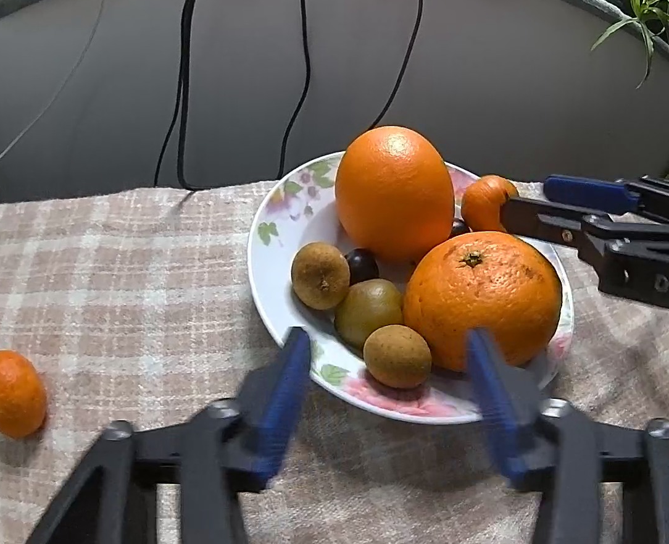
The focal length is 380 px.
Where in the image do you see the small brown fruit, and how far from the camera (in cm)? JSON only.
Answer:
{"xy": [397, 356], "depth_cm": 14.2}

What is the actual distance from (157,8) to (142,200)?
6.82 inches

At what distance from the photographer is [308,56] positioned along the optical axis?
31.1 centimetres

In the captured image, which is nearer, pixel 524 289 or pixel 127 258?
pixel 524 289

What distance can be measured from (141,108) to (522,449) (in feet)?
1.259

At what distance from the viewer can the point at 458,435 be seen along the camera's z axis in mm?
163

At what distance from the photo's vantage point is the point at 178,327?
7.01 inches

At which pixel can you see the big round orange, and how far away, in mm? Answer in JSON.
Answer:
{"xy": [482, 301], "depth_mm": 137}

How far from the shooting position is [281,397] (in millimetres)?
90

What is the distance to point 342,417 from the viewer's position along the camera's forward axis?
16.4cm

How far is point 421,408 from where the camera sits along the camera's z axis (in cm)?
13.9

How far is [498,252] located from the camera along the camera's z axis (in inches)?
5.84

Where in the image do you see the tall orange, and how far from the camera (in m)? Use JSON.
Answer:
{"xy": [394, 192], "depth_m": 0.175}

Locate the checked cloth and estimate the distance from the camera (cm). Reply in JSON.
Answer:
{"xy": [89, 273], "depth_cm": 18.4}

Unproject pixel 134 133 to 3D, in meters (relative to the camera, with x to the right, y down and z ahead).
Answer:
(-0.207, -0.132, 0.327)

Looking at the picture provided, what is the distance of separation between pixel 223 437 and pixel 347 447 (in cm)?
9.4

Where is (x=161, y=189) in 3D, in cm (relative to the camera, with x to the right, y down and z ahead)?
(-12.0, -5.3, 23.7)

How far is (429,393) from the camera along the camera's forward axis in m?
0.150

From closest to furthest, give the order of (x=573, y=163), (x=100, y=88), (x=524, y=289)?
(x=524, y=289) < (x=100, y=88) < (x=573, y=163)

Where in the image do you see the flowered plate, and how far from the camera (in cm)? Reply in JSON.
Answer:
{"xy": [268, 260], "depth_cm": 17.6}

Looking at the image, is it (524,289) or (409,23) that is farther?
(409,23)

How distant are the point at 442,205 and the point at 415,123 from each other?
24.7 centimetres
